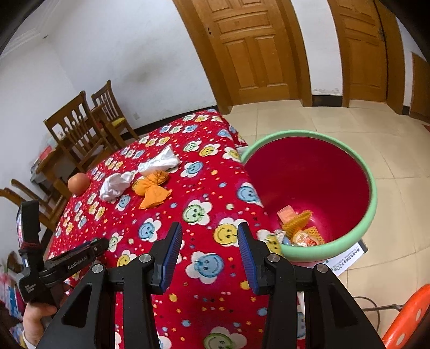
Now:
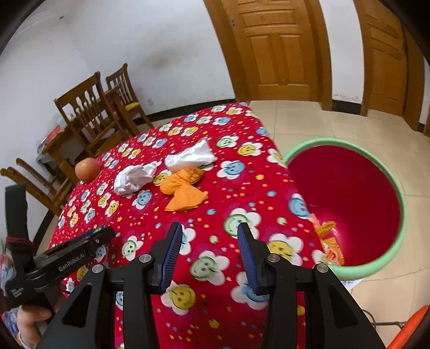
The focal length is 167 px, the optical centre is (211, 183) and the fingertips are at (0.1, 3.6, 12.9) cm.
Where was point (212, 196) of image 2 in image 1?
[175, 193]
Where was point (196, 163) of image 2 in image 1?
[162, 167]
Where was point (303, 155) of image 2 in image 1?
[266, 148]
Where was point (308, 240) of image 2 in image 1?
[254, 221]
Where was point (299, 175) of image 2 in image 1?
[264, 168]
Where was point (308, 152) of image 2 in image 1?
[271, 145]
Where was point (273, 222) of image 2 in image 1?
[222, 208]
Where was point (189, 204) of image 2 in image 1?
[156, 201]
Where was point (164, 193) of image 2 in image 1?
[138, 194]
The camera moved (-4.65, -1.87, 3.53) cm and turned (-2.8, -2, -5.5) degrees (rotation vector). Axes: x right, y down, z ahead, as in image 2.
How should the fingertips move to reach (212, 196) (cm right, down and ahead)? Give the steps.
In image 1: (175, 193)
Lens distortion: small
Without the rotation = (175, 193) rotated by (2.8, 2, 5.5) degrees = (181, 182)
Parallax in x = 181 − 212 = -31 px
Pixels from centre = 181 − 211 = -30 px
Depth = (focal length × move right − pixels from centre × move ahead) ÷ parallax = (167 × (-4.65) − (-30) × 3.53) ÷ (-31) = (-776.55 − (-105.9)) ÷ (-31) = -670.65 ÷ (-31) = 21.6 cm
Right of the camera = (x − centre x) × depth ÷ focal length = (212 − 211) × 21.6 ÷ 167 = 0.1 cm
Down from the camera = (y − centre y) × depth ÷ focal length = (196 − 183) × 21.6 ÷ 167 = 1.7 cm
Offset = (right, down, depth) − fingertips = (0.1, 1.7, 21.6) − (0.1, 3.6, 12.9) = (0.0, -1.9, 8.7) cm
Between the fingers? no
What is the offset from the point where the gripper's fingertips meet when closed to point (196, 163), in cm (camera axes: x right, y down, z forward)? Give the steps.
In image 1: (162, 167)
Lens distortion: small
Without the rotation = (162, 167) rotated by (2.8, 2, 5.5) degrees = (170, 155)
Parallax in x = 170 − 196 = -26 px
Pixels from centre = 170 − 211 = -41 px
Depth = (focal length × move right − pixels from centre × move ahead) ÷ parallax = (167 × (-4.65) − (-41) × 3.53) ÷ (-26) = (-776.55 − (-144.73)) ÷ (-26) = -631.82 ÷ (-26) = 24.3 cm
Right of the camera = (x − centre x) × depth ÷ focal length = (196 − 211) × 24.3 ÷ 167 = -2.2 cm
Down from the camera = (y − centre y) × depth ÷ focal length = (163 − 183) × 24.3 ÷ 167 = -2.9 cm
Offset = (right, down, depth) − fingertips = (-2.2, -2.9, 24.3) − (0.1, 3.6, 12.9) = (-2.3, -6.5, 11.4) cm
Between the fingers? no
